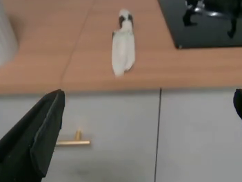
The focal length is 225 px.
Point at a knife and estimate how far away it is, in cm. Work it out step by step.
Pixel: (123, 44)
Edges: (111, 42), (134, 42)
Size in the image = 134 - 111 = 23 px
Actual size ~ 4.2 cm
Depth = focal length * actual size / size in the image = 225 * 4.2 / 23 = 41.1 cm
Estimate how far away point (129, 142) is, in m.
0.466
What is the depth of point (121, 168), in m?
0.533
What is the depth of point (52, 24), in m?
0.519
